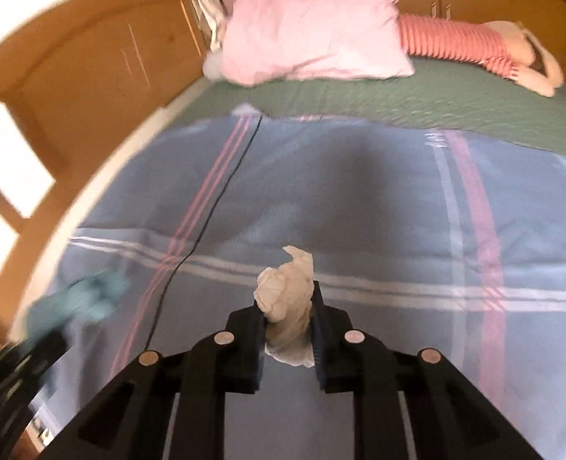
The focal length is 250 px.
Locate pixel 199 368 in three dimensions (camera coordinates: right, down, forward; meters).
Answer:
(-0.025, 0.041, 0.064)

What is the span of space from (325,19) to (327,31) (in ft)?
0.190

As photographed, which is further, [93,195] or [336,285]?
[93,195]

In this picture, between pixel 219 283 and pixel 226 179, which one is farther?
pixel 226 179

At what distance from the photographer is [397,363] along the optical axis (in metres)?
0.070

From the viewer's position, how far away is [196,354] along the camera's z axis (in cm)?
7.1

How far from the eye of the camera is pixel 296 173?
31.5 cm

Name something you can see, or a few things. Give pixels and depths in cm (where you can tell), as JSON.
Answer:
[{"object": "crumpled white tissue", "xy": [287, 288], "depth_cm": 11.6}, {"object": "blanket", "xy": [416, 214], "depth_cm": 23.8}, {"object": "blue cloth", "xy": [81, 300]}]

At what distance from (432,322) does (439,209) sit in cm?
12.6

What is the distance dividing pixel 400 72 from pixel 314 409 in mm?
629

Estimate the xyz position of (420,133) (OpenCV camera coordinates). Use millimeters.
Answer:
(205, -144, 317)

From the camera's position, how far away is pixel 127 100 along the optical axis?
48.7 centimetres

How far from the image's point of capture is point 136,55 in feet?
1.508

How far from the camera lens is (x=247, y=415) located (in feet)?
0.530

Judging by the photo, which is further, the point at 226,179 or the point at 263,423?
the point at 226,179

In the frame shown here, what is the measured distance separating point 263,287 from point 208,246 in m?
0.174

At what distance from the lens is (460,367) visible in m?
0.142

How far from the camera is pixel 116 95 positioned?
44.8 cm
